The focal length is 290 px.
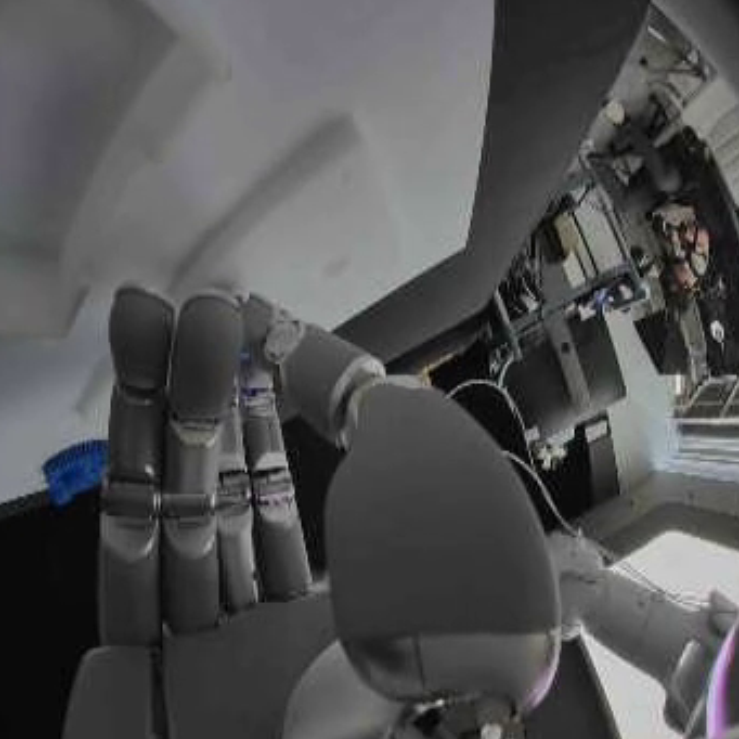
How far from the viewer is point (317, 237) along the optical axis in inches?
4.70

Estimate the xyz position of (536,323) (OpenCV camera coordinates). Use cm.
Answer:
(69.4, -16.7, 113.4)

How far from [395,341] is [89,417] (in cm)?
40.7

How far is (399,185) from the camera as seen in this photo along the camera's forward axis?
11.7 centimetres

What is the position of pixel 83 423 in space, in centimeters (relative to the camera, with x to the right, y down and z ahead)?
(-17.6, 2.0, 12.1)

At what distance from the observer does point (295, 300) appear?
16.0 cm

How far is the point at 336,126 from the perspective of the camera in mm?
77

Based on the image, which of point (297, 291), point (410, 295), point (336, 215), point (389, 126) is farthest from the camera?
point (410, 295)

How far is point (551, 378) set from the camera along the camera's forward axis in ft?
3.58

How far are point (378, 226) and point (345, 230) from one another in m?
0.02

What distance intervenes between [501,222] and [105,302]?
0.25 metres

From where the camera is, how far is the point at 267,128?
66mm

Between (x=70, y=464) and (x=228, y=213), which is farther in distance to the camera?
(x=70, y=464)

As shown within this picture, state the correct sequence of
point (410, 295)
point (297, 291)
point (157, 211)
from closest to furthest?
1. point (157, 211)
2. point (297, 291)
3. point (410, 295)

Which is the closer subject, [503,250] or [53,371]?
[53,371]

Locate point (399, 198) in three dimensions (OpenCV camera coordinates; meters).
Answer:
(0.015, -0.061, 0.125)

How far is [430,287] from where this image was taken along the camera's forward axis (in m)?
0.29

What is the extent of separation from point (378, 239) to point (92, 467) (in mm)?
237

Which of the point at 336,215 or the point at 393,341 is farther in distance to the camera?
the point at 393,341

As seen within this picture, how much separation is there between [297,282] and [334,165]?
2.45 inches

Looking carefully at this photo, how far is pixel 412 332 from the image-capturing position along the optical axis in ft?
1.53

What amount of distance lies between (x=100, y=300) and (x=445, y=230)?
183mm

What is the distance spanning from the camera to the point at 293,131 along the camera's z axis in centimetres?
7.1
